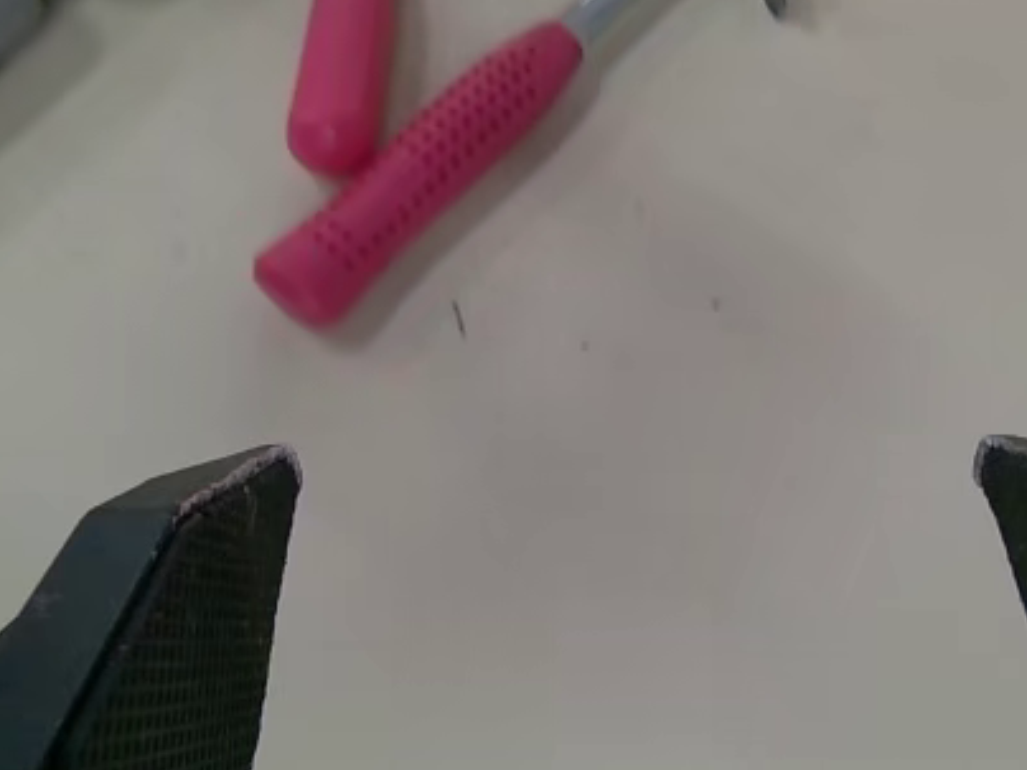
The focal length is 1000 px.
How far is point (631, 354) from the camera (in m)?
0.224
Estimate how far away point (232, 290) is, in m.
0.227
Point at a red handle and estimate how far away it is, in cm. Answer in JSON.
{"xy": [316, 273], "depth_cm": 21.8}
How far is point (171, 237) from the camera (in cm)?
23.1
